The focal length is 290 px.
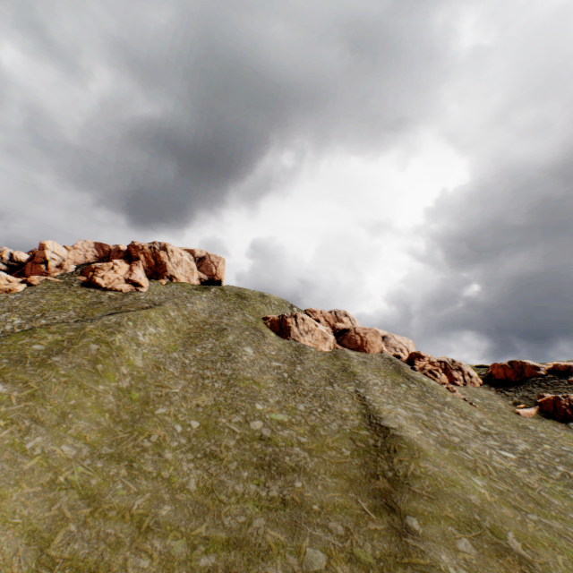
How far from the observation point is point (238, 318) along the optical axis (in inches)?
2402

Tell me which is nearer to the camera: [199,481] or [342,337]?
[199,481]

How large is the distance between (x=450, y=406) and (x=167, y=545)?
3519 centimetres

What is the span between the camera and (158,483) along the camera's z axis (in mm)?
18984

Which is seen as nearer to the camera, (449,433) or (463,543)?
(463,543)

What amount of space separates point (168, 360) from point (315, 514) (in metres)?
24.9

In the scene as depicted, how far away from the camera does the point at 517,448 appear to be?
97.6 feet

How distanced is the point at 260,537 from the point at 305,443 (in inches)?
381

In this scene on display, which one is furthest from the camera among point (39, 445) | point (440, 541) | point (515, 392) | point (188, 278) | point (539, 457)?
point (188, 278)

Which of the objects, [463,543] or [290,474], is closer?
[463,543]

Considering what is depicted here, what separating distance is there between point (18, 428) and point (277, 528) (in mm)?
17559

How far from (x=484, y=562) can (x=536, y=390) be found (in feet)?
139

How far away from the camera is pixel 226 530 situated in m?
16.4

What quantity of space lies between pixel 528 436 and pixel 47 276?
289ft

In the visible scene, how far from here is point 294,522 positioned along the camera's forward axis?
677 inches

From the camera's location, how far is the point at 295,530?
16.6 m

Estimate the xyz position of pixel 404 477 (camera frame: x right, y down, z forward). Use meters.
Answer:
(8.71, 14.14, 21.19)

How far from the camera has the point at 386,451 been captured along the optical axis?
2412 centimetres

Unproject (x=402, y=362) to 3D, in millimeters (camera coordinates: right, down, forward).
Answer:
(20816, 13583, 51438)

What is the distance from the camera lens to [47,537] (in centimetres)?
1395

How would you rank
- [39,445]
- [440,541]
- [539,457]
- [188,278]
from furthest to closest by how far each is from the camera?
[188,278] > [539,457] > [39,445] > [440,541]

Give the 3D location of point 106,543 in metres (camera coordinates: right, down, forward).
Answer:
(-9.15, 13.05, 14.52)

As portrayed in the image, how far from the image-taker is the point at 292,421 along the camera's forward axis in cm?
2870
